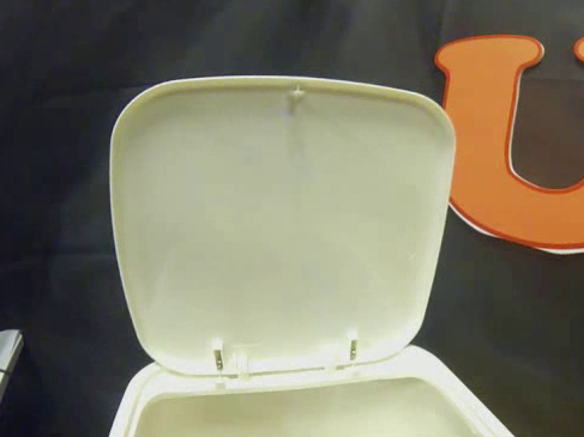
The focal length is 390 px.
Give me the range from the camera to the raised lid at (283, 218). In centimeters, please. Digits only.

22.5

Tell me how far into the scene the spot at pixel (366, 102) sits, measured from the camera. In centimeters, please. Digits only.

21.2

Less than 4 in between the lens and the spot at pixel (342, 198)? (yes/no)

no

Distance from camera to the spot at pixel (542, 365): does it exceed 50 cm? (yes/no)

no

